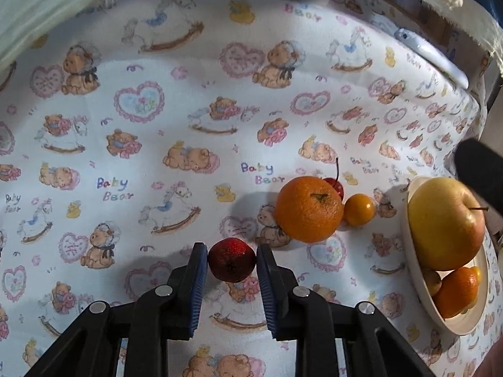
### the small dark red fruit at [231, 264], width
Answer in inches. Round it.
Roughly 1 inch.

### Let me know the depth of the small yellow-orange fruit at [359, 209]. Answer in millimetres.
Its depth is about 158 millimetres.

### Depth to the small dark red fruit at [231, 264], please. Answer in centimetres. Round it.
Looks like 11 centimetres.

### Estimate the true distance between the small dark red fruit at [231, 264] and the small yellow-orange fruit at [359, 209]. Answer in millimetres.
Around 117 millimetres.

